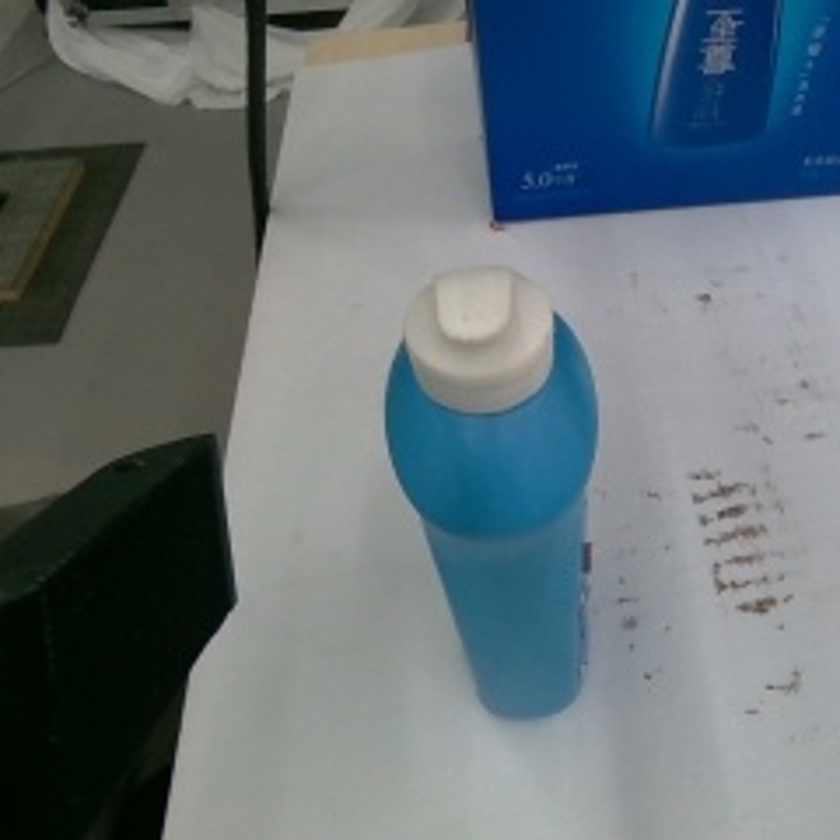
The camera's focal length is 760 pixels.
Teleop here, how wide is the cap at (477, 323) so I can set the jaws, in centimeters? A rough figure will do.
3
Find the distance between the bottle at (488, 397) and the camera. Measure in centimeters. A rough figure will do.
16
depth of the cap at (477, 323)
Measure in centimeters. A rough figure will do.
15
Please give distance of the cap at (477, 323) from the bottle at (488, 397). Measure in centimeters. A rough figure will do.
2
